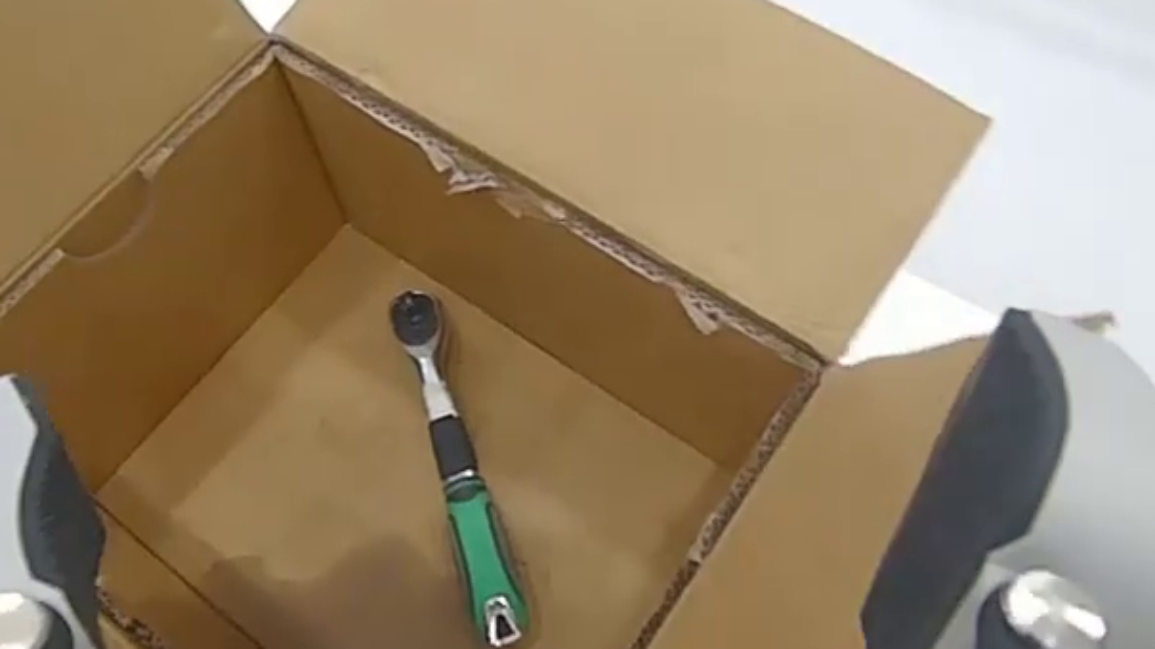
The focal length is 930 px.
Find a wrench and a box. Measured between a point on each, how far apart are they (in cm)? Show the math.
Wrench: at (455, 462), depth ≈ 47.9 cm
Box: at (577, 35), depth ≈ 40.8 cm
Difference in the image plane ≈ 21.3 cm
Depth difference = 47.9 - 40.8 = 7.1 cm
Distance = sqrt(difference in the image plane^2 + depth difference^2) = sqrt(21.3^2 + 7.1^2) = 22.5 cm
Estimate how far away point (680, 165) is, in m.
0.380
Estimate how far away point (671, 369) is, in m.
0.432
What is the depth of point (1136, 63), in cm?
141.6
